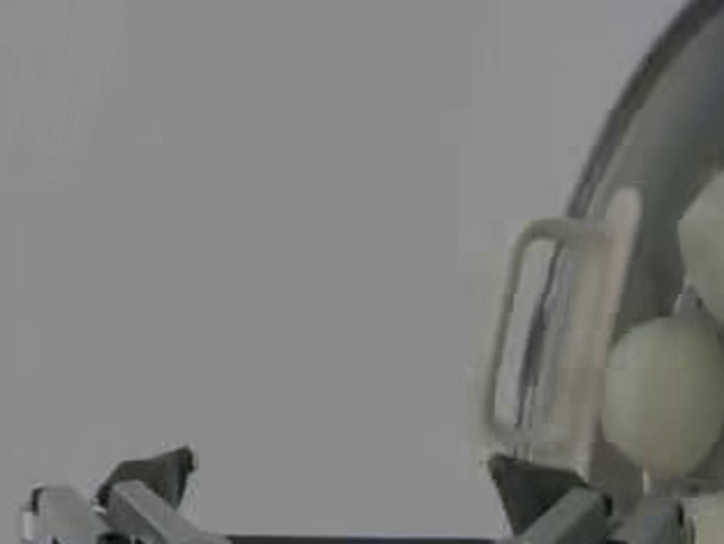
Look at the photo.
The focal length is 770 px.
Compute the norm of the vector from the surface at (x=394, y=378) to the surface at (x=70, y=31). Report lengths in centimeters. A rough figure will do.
39 cm
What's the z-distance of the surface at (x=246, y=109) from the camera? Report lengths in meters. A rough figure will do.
0.63 m
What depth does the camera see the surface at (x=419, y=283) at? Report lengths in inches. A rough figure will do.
25 in
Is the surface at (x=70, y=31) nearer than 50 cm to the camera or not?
No
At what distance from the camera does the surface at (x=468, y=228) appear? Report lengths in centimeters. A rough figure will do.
62 cm
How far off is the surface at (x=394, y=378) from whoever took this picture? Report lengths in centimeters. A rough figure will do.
63 cm
